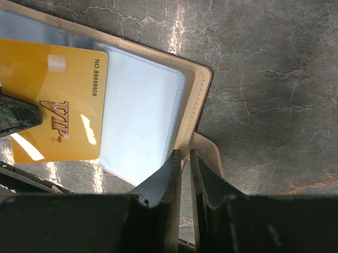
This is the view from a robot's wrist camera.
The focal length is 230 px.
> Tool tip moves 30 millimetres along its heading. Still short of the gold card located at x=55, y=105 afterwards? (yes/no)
No
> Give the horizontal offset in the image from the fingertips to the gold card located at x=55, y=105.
Left 82 millimetres
